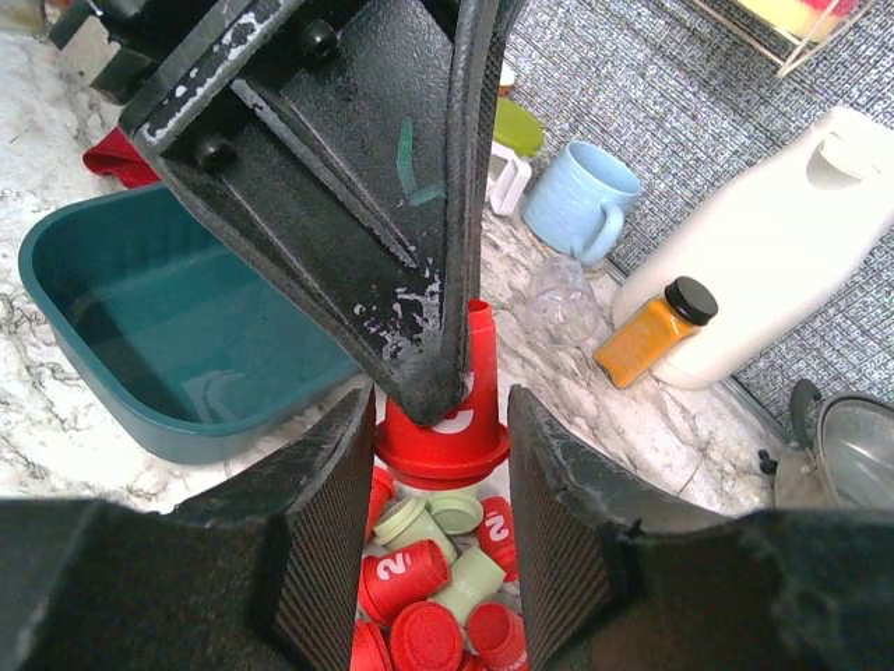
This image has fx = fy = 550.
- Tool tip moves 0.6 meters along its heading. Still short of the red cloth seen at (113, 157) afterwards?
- nope
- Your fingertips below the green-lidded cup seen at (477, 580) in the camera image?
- nope
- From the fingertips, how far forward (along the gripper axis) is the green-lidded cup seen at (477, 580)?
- around 0.006 meters
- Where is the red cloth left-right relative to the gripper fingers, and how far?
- 0.245 meters to the left
